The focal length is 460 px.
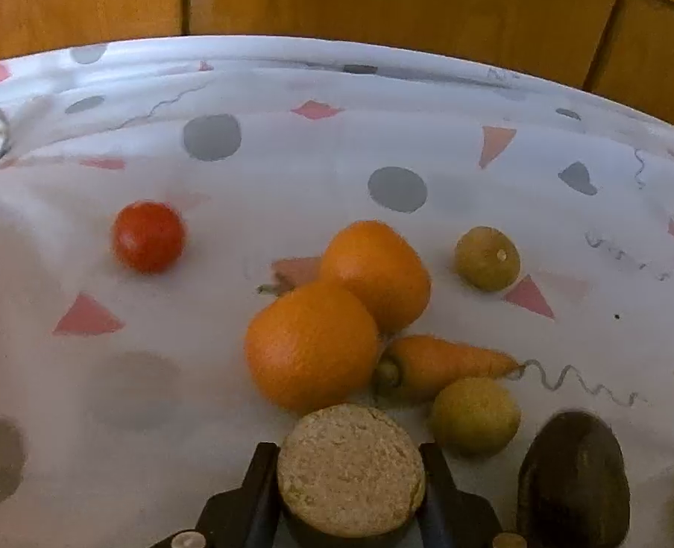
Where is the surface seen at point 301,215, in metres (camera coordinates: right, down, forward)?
(-0.016, -0.027, 0.205)

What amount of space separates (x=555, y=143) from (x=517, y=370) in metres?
0.178

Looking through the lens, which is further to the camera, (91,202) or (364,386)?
(91,202)

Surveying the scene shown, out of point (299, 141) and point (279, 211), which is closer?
point (279, 211)

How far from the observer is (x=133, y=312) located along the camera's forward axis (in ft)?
0.494

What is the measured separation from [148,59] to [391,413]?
310mm

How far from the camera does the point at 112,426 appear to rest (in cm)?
11.8

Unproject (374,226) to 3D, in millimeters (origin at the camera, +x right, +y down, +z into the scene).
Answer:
(13, -16, 156)

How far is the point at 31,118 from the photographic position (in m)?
0.262

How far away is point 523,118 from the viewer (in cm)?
33.2

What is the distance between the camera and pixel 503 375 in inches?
6.15

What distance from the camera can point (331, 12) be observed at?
1.094ft

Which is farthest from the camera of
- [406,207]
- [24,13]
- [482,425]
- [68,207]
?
[24,13]

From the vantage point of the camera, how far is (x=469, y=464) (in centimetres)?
12.7

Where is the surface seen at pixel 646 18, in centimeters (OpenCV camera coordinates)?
(31.1, -27.8, 33.8)

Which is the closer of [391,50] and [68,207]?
[68,207]

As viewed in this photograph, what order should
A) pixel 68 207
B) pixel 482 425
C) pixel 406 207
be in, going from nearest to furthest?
pixel 482 425 < pixel 68 207 < pixel 406 207

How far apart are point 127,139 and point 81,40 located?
189mm

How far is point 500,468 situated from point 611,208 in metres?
0.215

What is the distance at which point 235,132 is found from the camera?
0.224 meters

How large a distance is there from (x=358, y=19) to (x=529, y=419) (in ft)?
1.087

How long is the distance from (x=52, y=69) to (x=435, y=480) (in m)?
0.366

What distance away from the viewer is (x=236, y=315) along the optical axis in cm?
15.8
